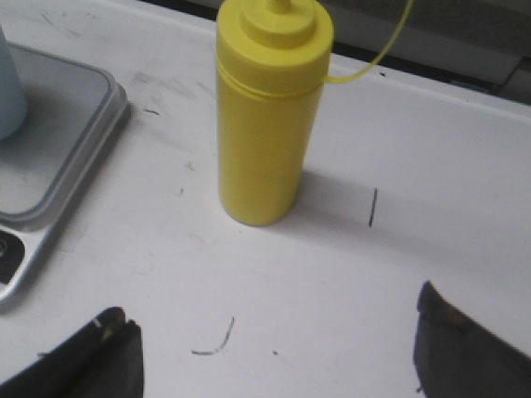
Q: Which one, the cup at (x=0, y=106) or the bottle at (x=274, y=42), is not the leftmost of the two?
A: the bottle
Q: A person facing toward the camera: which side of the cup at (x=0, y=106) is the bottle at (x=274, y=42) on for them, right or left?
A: left
